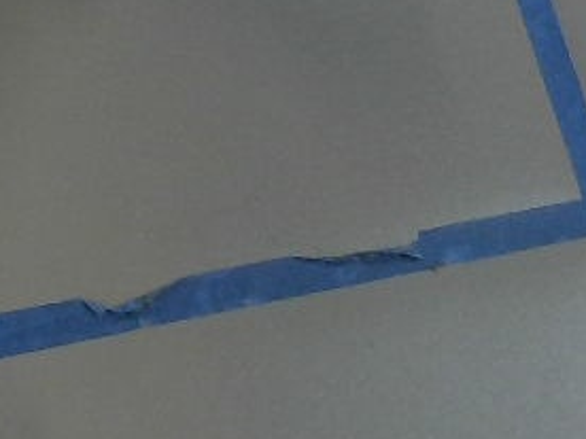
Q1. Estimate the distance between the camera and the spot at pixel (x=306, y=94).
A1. 9.8 in.

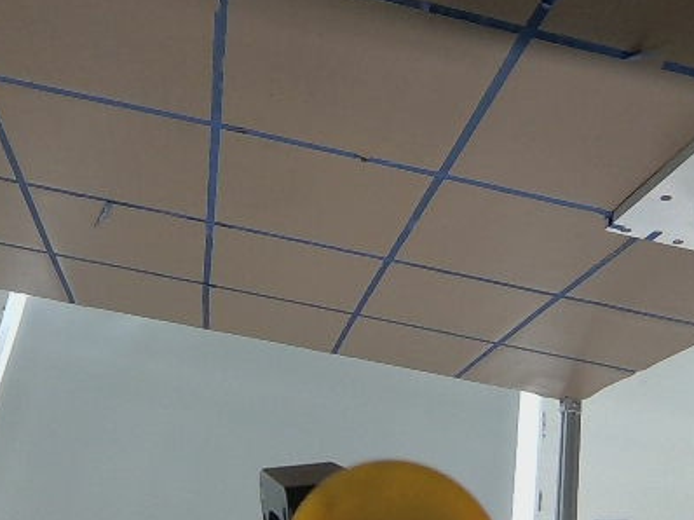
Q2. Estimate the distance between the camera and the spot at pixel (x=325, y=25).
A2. 25.9 in.

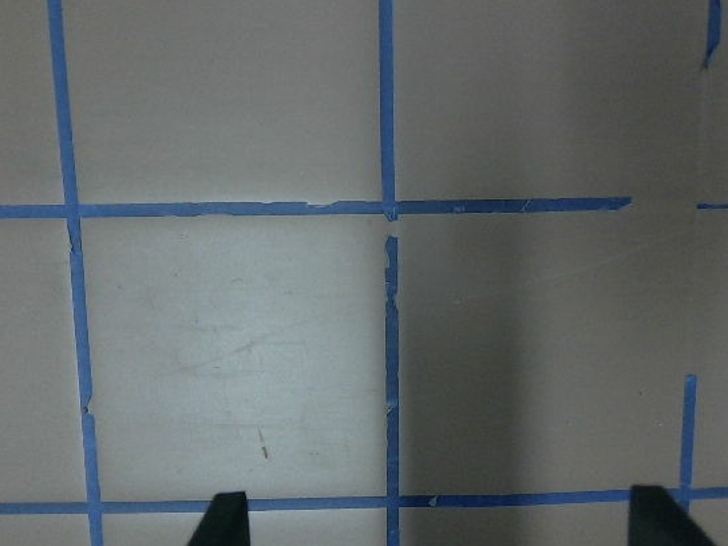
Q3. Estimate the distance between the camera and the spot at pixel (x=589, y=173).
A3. 18.4 in.

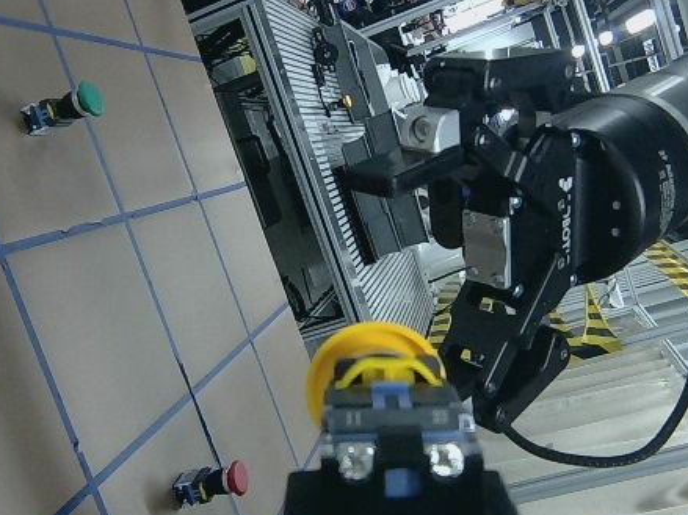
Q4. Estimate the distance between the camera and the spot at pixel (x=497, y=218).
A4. 10.9 in.

